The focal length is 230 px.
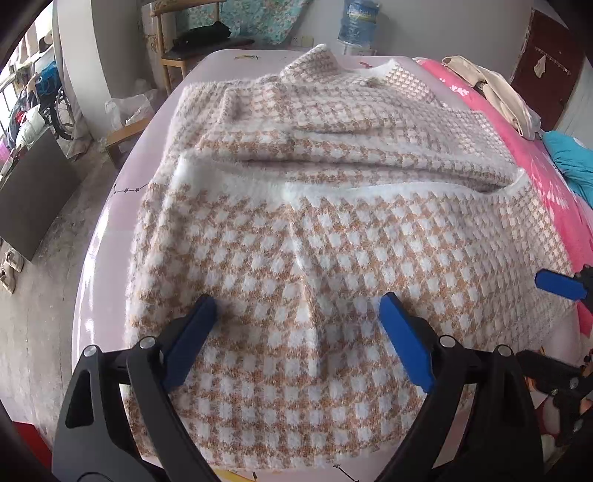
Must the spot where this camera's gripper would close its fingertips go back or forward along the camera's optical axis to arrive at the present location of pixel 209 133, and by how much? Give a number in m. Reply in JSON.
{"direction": "forward", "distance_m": 0.024}

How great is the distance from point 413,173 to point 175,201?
172mm

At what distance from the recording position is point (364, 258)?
0.416 feet

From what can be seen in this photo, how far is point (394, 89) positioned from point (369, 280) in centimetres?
34.8

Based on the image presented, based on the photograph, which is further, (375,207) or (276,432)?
(375,207)

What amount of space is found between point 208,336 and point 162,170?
12.1 centimetres

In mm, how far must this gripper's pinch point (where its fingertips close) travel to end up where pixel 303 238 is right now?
34

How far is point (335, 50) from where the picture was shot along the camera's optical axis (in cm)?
128.2

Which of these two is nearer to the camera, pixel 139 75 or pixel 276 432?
pixel 276 432

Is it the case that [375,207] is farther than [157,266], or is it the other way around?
[375,207]

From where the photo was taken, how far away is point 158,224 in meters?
0.128

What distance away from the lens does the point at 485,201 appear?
145 millimetres

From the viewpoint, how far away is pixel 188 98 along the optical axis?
0.673ft

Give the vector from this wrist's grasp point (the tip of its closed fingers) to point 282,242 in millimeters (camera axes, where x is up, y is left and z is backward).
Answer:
(32, 9, 0)

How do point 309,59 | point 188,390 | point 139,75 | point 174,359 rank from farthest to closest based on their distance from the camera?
point 139,75 → point 309,59 → point 188,390 → point 174,359

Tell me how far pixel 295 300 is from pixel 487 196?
187 millimetres

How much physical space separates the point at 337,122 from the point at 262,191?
96 mm

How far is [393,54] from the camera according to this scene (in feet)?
4.497

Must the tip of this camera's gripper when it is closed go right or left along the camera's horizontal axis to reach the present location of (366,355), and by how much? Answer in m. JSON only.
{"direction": "right", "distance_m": 0.034}

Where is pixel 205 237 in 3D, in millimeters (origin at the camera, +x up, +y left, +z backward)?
(0, 55, -128)

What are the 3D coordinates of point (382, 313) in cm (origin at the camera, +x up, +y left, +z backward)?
(-3.9, -4.2, -10.5)

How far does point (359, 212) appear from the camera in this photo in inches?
5.48

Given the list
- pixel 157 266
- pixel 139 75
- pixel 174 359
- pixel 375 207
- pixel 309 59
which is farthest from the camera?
pixel 139 75

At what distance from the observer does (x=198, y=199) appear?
135 millimetres

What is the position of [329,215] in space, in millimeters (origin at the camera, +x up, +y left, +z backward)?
(13, -19, -138)

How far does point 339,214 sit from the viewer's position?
0.453 feet
